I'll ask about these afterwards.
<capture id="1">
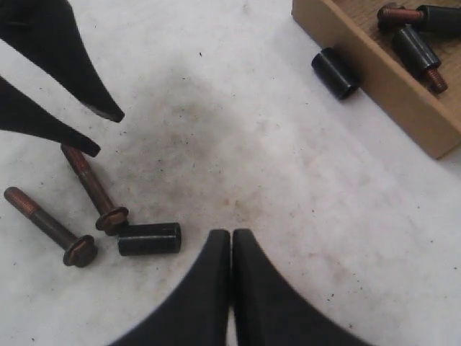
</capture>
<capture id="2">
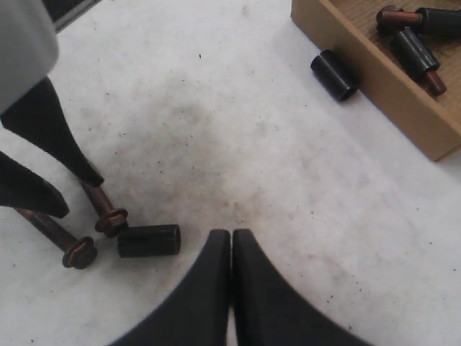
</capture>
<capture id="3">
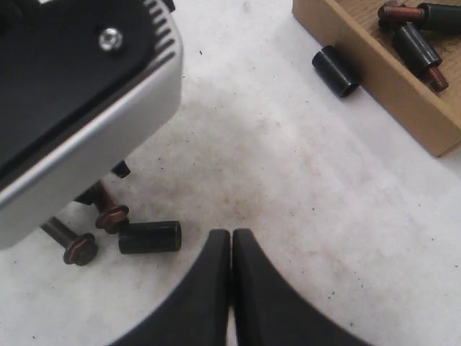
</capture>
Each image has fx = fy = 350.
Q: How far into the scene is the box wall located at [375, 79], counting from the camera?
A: Depth: 23.2 cm.
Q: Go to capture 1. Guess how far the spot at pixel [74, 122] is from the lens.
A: The depth is 25.3 cm.
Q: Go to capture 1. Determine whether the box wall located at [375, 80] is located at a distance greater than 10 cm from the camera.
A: Yes.
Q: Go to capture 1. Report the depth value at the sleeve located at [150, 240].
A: Depth: 20.6 cm.
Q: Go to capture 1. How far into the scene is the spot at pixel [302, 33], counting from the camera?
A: Estimated at 27.3 cm.
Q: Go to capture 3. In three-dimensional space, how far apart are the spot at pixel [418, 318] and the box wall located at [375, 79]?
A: Roughly 14.6 cm.
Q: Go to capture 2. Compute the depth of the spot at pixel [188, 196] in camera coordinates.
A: Estimated at 23.1 cm.
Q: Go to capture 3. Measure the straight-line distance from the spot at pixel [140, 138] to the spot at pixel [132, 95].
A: Somewhere around 1.8 cm.
